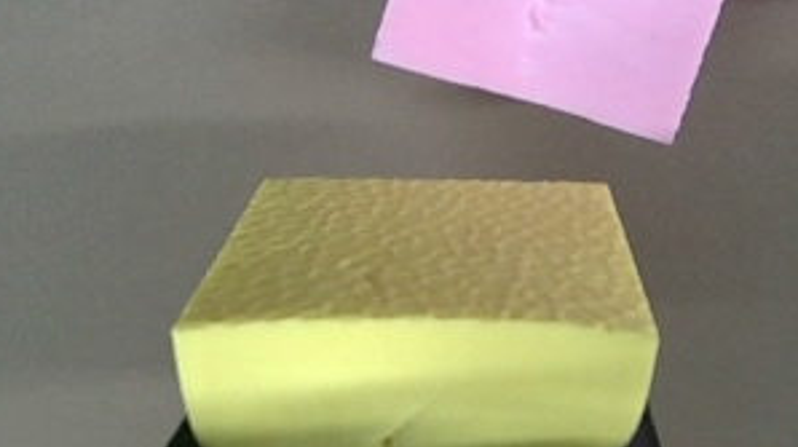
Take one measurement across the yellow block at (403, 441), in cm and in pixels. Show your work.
True span ≈ 5.5 cm
Edges: (202, 441), (625, 441)
Apparent span = 625 − 202 = 423 px
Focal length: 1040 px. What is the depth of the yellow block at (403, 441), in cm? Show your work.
Depth = focal length × true span ÷ apparent span = 1040 × 5.5 ÷ 423 = 13.5 cm
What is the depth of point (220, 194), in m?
0.274
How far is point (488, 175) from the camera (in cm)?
27.5
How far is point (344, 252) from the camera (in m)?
0.153
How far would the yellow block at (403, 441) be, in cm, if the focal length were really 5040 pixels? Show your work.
Depth = focal length × true span ÷ apparent span = 5040 × 5.5 ÷ 423 = 65.5 cm
